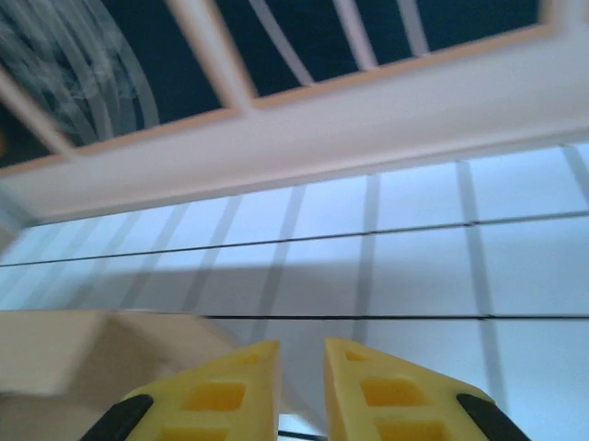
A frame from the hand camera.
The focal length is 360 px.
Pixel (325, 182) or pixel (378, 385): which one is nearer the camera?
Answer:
pixel (378, 385)
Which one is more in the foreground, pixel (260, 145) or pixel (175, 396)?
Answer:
pixel (175, 396)
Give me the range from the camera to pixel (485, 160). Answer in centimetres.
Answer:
39.7
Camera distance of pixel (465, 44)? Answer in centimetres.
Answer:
36.0
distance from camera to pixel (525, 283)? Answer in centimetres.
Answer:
28.9
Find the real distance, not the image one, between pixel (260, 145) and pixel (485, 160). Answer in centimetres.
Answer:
28.0
